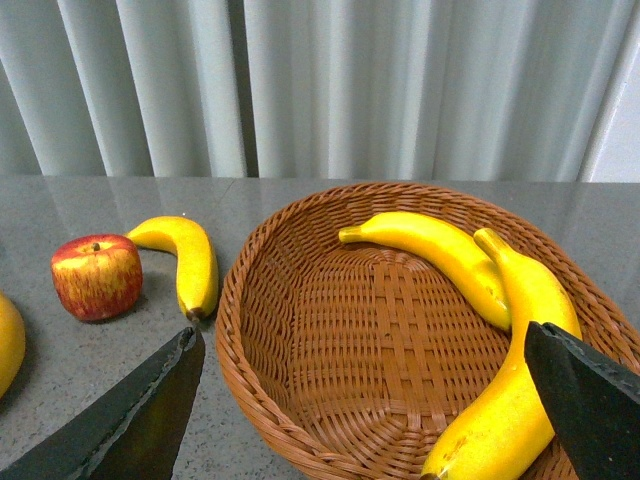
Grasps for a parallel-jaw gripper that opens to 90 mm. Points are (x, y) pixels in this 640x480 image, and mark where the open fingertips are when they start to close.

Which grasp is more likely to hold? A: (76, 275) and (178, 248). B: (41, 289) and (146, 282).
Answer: B

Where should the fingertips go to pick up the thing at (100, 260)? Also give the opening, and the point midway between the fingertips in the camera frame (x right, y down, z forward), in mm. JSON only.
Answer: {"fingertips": [[42, 295], [153, 262]], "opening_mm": 90, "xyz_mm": [-192, 29, 346]}

